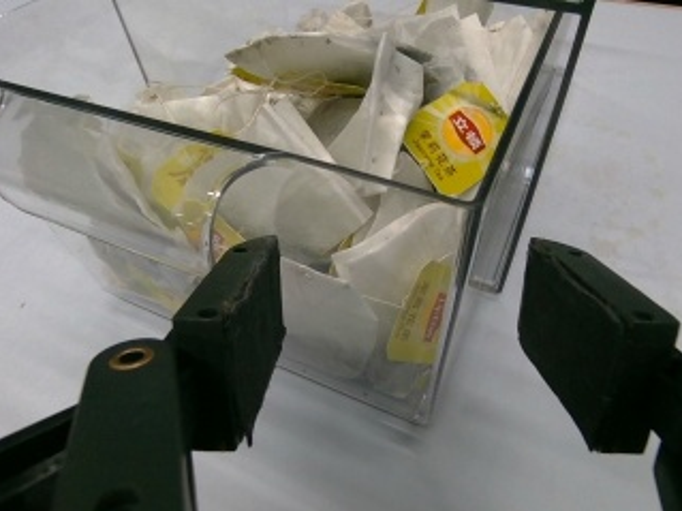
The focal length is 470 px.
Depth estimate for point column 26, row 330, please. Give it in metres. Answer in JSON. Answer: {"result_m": 0.192}
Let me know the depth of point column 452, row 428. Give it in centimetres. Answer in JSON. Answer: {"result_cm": 15.1}
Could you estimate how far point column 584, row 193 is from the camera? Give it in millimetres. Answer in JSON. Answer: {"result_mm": 218}
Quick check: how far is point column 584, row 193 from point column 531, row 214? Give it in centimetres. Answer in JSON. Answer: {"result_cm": 3.2}
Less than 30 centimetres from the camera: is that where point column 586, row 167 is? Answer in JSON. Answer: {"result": true}
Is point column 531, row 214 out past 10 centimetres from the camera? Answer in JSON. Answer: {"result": true}
